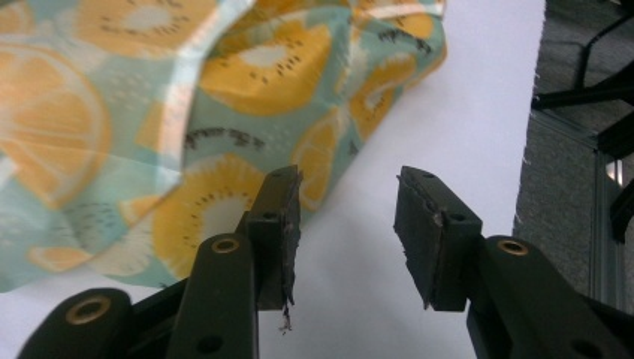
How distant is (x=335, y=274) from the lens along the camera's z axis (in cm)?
14.5

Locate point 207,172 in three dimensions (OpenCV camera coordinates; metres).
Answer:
(-0.037, -0.002, 0.111)

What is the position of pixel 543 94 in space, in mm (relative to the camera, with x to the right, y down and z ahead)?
(775, -287, 1100)

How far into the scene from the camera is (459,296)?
78mm

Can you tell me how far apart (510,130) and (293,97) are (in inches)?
6.30

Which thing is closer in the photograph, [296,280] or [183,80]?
[183,80]

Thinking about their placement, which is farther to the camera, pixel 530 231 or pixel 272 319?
pixel 530 231

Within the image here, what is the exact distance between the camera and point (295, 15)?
0.13 metres

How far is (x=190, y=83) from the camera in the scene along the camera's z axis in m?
0.10

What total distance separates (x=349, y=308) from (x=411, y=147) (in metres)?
0.10

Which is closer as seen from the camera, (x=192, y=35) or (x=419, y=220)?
(x=419, y=220)

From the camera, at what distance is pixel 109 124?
98mm

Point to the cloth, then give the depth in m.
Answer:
(112, 112), 0.097 m

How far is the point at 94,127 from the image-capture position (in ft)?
0.32

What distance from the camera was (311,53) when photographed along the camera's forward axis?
0.11 m

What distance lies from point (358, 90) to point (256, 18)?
48mm

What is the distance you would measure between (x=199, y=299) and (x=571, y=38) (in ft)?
5.76

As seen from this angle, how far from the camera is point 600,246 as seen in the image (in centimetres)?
90.8
